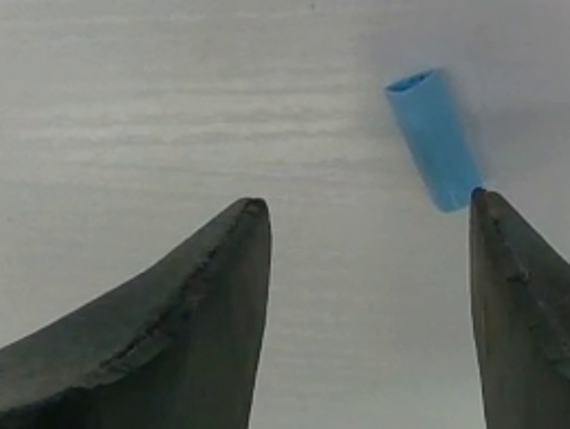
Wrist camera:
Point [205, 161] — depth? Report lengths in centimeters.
21.5cm
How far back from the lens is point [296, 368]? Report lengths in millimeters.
234mm
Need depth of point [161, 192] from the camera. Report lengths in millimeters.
221mm
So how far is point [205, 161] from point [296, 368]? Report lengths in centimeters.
6.0cm
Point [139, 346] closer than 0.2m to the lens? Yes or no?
yes
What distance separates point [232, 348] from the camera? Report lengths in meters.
0.117m
